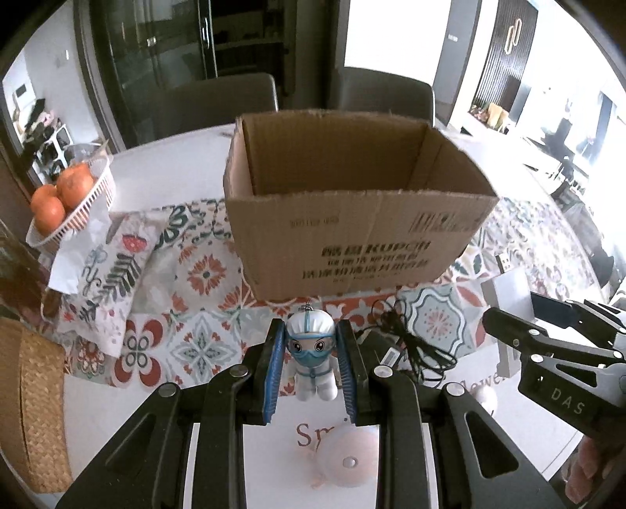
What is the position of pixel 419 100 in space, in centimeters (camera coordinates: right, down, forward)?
(37.8, -57.4, 62.6)

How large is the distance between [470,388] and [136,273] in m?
0.439

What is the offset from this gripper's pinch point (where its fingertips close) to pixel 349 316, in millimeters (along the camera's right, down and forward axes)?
(44, 22, 133)

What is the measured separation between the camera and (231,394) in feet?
0.213

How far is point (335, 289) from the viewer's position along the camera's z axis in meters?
0.261

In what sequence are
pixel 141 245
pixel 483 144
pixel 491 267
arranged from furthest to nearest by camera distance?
1. pixel 483 144
2. pixel 491 267
3. pixel 141 245

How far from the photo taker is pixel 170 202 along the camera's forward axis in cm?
35.5

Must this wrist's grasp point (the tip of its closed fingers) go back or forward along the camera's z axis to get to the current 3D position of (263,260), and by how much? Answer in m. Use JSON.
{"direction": "forward", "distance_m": 0.063}

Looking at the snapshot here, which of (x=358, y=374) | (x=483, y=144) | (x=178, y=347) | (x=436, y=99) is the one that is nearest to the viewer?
(x=358, y=374)

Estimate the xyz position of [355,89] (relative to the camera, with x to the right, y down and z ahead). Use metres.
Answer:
(0.146, -0.573, 0.617)

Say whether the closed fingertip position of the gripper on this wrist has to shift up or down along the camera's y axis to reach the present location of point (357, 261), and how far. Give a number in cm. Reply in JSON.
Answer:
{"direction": "up", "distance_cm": 3.9}

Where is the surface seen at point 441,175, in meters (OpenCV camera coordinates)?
(0.159, -0.110, 0.245)

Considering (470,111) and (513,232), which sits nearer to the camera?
(513,232)

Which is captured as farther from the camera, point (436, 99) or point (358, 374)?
point (436, 99)

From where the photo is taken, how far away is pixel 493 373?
0.221 metres

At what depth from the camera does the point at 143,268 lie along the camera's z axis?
0.869 ft

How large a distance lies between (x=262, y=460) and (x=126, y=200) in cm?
48.9

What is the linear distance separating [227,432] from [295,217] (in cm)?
13.1

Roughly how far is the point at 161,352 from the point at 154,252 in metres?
0.150

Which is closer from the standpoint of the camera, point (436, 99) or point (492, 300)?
point (492, 300)

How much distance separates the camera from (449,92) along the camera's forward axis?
2.213 meters

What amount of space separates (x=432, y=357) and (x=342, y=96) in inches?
30.28

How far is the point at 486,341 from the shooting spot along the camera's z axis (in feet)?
0.804

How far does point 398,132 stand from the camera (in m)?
0.247

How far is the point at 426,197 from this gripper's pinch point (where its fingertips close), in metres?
0.119

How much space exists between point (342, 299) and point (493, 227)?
0.343 meters

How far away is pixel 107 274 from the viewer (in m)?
0.214
